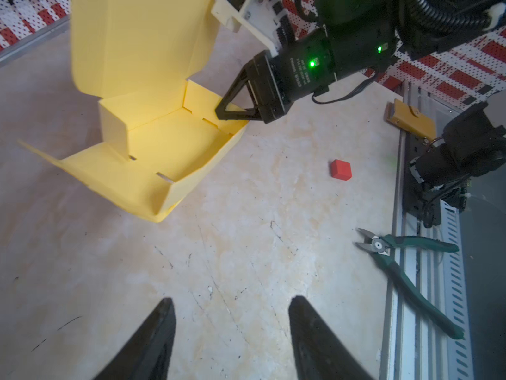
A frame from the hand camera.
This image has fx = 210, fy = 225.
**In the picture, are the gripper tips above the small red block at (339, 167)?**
no

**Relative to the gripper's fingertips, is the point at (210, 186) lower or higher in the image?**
higher

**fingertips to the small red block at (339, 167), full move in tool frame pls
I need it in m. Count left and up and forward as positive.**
(-0.20, -0.06, 0.31)

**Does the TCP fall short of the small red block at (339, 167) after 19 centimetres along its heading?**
yes

